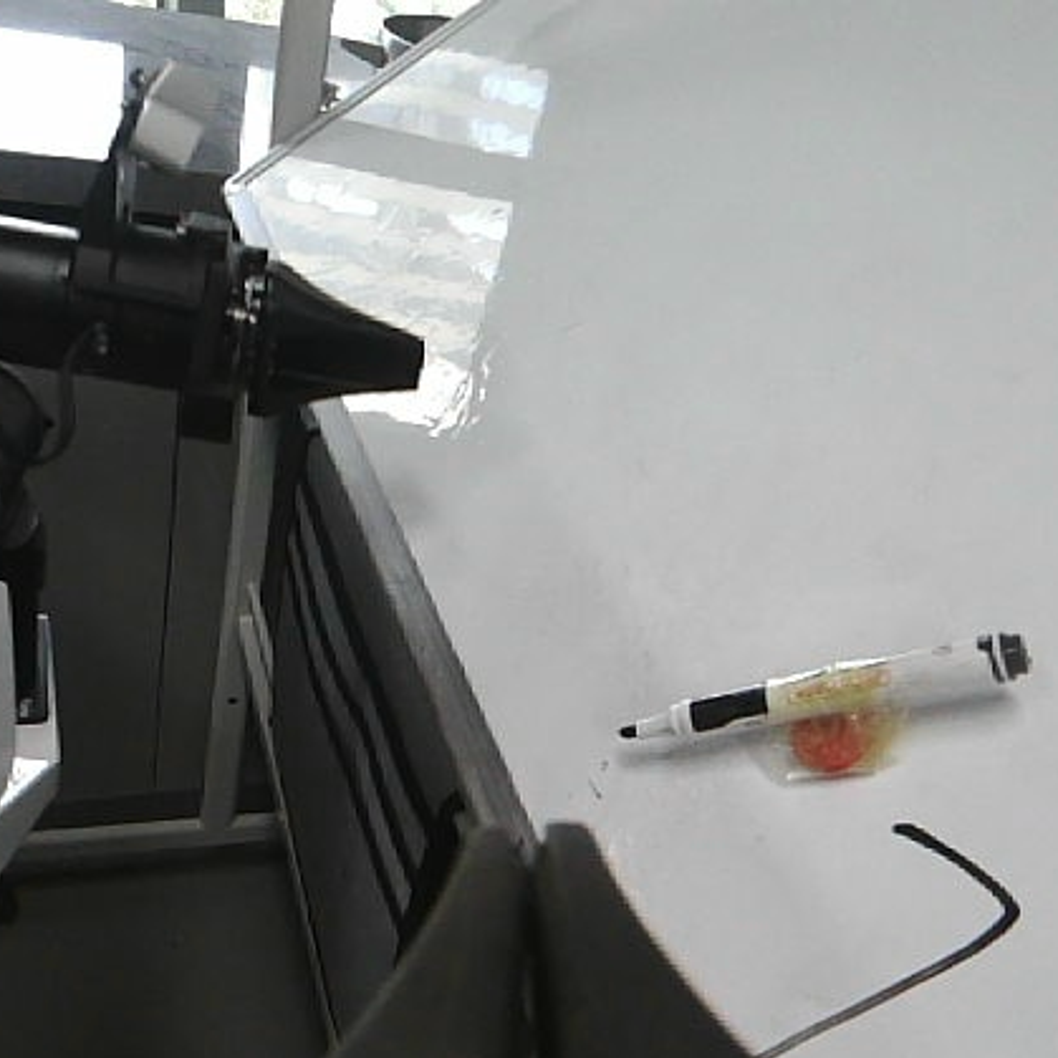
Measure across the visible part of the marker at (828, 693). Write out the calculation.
Actual span ≈ 13.8 cm
Endpoints: (620, 734), (1026, 656)
Span in pixels = √((1026 − 620)² + (734 − 656)²) = 413 px
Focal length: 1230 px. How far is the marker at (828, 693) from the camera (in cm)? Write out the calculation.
Depth = focal length × actual span ÷ span in pixels = 1230 × 13.8 ÷ 413 = 41.1 cm
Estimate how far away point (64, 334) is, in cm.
46.6
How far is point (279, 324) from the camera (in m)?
0.496
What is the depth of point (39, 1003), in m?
1.263
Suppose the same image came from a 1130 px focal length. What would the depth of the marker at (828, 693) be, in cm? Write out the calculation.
Depth = focal length × actual span ÷ span in pixels = 1130 × 13.8 ÷ 413 = 37.8 cm
